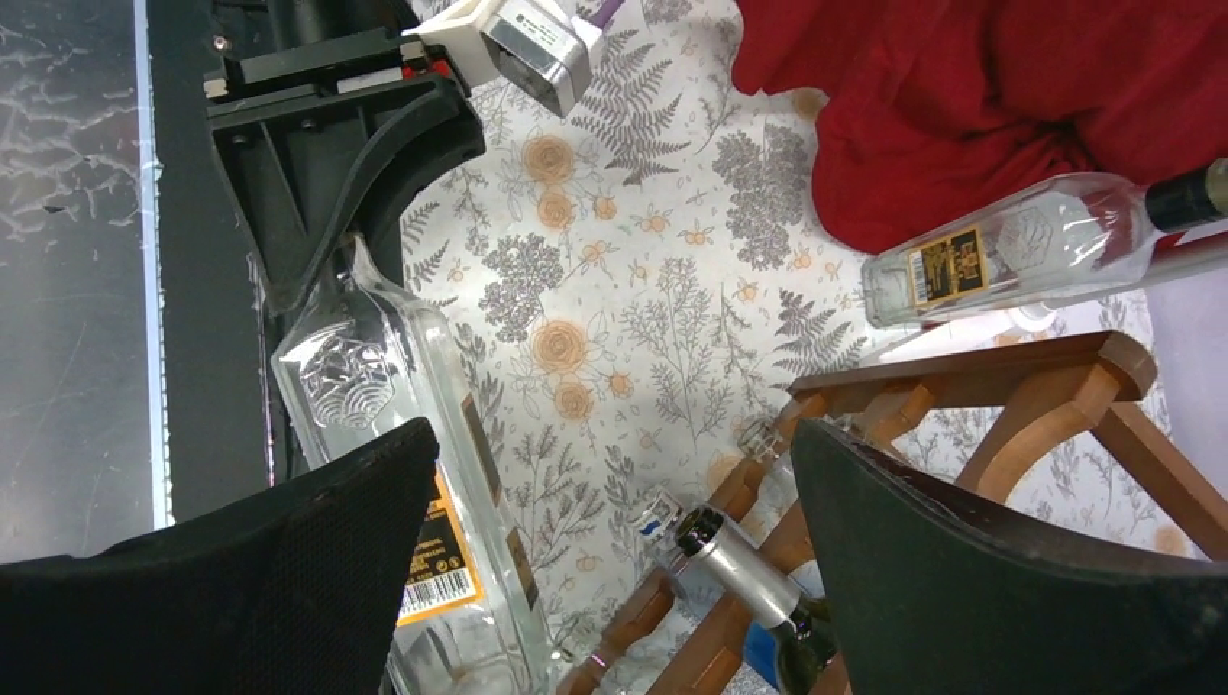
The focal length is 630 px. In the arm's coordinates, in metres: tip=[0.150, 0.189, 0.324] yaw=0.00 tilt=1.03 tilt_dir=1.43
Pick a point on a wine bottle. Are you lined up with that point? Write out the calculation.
Wine bottle: pixel (795, 616)
Where the gripper would land if lowered vertically: (519, 439)
Offset right in the image ~ 0.133 m
Offset up in the image ~ -0.092 m
Image right, in the arm's axes = (cos(yaw), sin(yaw)) = (cos(0.00), sin(0.00)) = (1.000, 0.000)
Image up, in the arm's axes = (-sin(yaw), cos(yaw)) = (0.000, 1.000)
Move = offset right * image right + offset up * image up = 0.133 * (1.000, 0.000) + (-0.092) * (0.000, 1.000) = (0.133, -0.092) m
Target = tip + move = (0.150, 0.189) + (0.133, -0.092) = (0.283, 0.097) m
Length of the move = sqrt(0.133**2 + (-0.092)**2) = 0.162 m
Lined up (within 0.02 m)? 0.162 >= 0.02, so no
